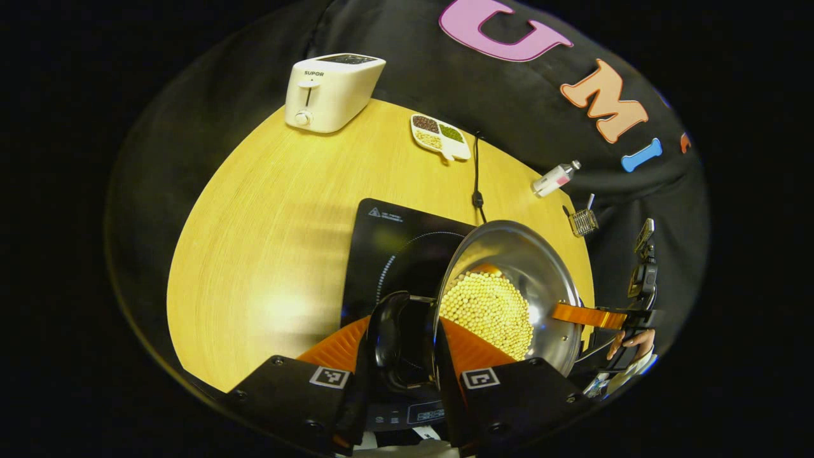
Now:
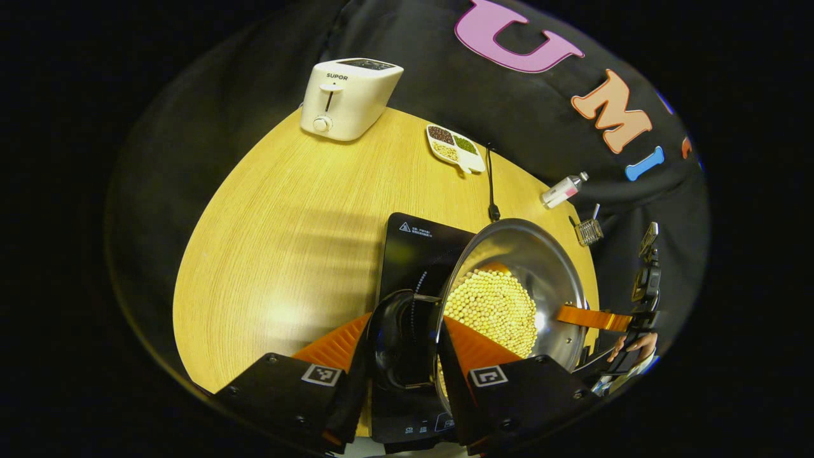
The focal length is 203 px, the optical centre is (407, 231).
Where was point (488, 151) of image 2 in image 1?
[476, 139]
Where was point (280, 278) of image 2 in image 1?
[260, 263]
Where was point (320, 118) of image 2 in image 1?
[301, 113]
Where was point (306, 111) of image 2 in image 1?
[289, 106]
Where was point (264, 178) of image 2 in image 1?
[249, 171]
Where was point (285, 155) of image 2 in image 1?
[269, 149]
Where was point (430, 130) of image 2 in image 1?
[414, 119]
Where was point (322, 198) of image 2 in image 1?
[301, 188]
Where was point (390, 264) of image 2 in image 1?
[359, 251]
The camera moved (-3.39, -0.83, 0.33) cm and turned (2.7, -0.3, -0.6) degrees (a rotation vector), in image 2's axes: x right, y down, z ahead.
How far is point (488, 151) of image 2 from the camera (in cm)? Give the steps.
In image 1: (476, 139)
Lens distortion: too large to triangulate
Depth: about 56.9 cm
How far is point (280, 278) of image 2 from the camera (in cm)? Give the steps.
In image 1: (260, 263)
Lens distortion: too large to triangulate
Depth: about 19.0 cm
